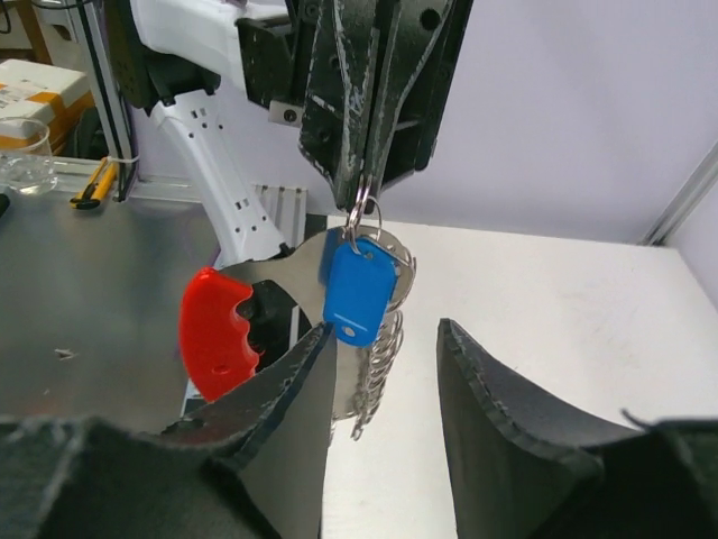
Q: What's the camera depth reading for the spot at pixel (x=637, y=102) (centimeters)?
A: 74.7 centimetres.
Q: What's the camera depth reading for the spot at pixel (x=557, y=346) (centimeters)?
A: 71.4 centimetres.
Q: What's the camera depth reading for the spot at pixel (x=10, y=32) (centimeters)?
A: 248.0 centimetres.
Q: What's the camera depth reading for the spot at pixel (x=486, y=131) (centimeters)?
A: 77.6 centimetres.
Q: What's the camera depth reading for the spot at pixel (x=448, y=276) (centimeters)?
A: 78.2 centimetres.
Q: What's the camera depth reading for the spot at pixel (x=499, y=344) (centimeters)?
A: 70.1 centimetres.
